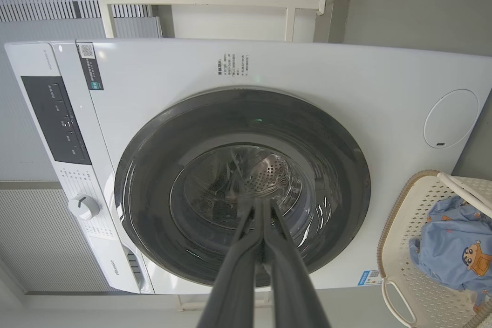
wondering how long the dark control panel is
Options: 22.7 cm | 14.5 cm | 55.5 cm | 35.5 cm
14.5 cm
